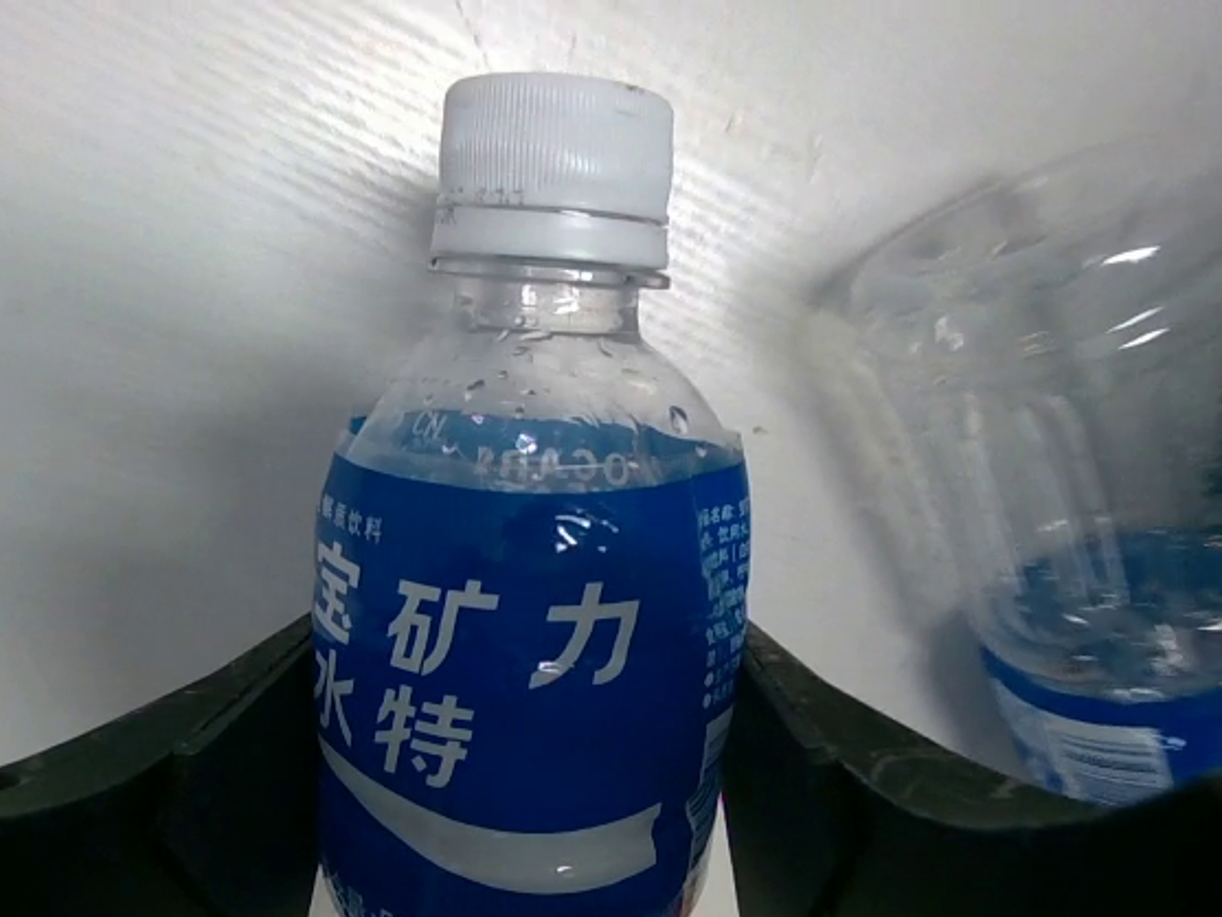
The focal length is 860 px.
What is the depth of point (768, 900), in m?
0.106
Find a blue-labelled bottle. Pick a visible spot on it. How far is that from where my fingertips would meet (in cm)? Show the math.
Where the fingertips would meet: at (529, 631), depth ≈ 14.9 cm
Blue-labelled bottle: at (529, 593), depth ≈ 9.5 cm
Ahead = object depth - fingertip depth = 9.5 - 14.9 = -5.4 cm
Right of the fingertips ≈ 0.2 cm
Down from the fingertips ≈ -1.0 cm
Total distance = √(ahead² + right² + down²) = √((-5.4)² + 0.2² + (-1.0)²) = 5.5 cm
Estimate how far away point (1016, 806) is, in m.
0.067
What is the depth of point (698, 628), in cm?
10.5
